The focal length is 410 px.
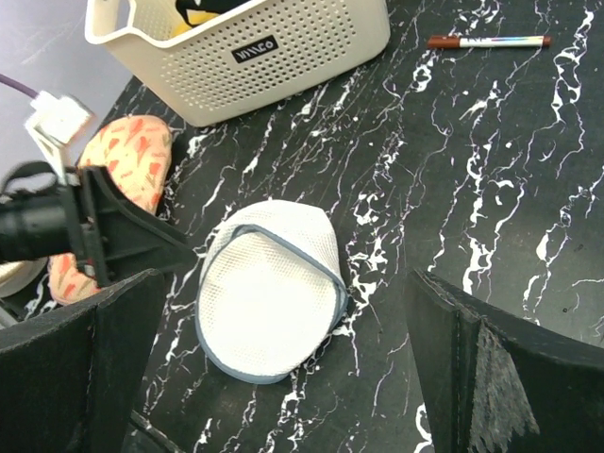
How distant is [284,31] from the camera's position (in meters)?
0.492

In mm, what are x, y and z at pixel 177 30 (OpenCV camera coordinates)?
(-204, -321, 672)

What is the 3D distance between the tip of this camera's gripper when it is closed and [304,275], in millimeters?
282

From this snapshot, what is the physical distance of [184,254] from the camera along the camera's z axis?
36.7cm

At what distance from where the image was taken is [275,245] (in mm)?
450

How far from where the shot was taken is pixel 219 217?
0.556 m

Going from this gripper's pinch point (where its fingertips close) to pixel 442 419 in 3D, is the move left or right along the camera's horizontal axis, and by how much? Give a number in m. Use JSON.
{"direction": "right", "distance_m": 0.045}

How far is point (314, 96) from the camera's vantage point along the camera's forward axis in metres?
0.578

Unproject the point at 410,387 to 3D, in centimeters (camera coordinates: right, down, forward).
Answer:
(10.0, 15.0, 37.7)

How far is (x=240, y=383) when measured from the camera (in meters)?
0.444

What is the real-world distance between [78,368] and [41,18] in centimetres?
79.8

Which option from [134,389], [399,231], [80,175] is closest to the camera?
[134,389]

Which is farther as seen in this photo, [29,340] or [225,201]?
[225,201]

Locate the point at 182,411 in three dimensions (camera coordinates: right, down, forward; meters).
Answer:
(-0.135, 0.208, 0.458)

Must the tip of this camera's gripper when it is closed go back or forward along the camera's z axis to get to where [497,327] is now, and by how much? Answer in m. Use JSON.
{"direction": "back", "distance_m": 0.061}

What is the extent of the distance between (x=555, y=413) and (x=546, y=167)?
0.414 meters

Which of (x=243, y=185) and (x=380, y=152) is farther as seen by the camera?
(x=243, y=185)

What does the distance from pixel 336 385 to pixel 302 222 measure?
16.8 centimetres

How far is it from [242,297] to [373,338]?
147 millimetres

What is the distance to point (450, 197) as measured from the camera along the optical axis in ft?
1.434

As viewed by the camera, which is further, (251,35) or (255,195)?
(255,195)

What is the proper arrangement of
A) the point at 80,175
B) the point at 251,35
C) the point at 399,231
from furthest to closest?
the point at 251,35, the point at 399,231, the point at 80,175

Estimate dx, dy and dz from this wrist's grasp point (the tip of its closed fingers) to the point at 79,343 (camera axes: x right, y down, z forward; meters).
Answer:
(-0.042, 0.007, -0.059)

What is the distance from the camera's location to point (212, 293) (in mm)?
451

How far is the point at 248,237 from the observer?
459mm

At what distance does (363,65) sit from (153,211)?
35.8cm

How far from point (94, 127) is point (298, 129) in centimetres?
44.9
